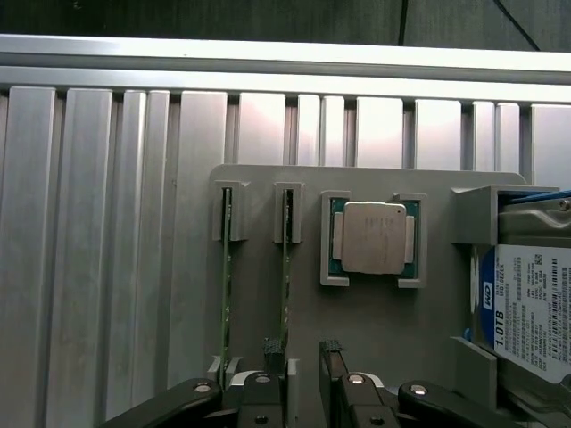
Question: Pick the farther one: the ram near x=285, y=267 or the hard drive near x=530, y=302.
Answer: ram

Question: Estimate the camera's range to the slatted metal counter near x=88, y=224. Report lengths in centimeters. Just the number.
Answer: 23.3

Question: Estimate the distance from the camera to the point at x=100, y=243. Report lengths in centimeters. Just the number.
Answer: 23.2

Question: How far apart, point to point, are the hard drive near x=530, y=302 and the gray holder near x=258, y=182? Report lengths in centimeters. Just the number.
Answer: 16.1

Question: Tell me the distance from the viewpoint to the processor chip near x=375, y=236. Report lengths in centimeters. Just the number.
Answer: 21.2

